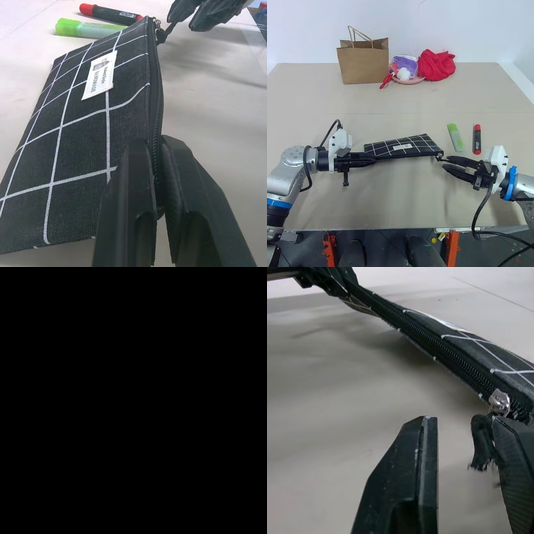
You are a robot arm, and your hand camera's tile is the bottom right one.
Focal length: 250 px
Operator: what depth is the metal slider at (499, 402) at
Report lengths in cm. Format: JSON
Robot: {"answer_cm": 12.3}
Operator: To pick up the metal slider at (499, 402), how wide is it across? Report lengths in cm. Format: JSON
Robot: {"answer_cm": 1.1}
